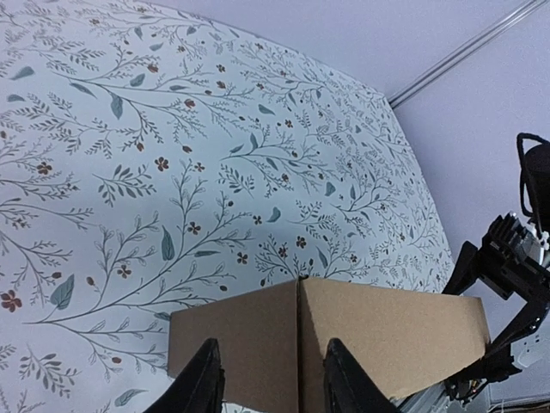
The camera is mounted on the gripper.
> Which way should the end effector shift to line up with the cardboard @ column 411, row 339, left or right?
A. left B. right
B
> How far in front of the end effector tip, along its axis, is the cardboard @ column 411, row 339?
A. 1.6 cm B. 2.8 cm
B
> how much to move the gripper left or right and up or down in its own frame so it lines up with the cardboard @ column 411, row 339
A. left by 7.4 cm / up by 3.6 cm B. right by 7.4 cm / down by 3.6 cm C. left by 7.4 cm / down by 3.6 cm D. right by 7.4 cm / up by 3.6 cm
B
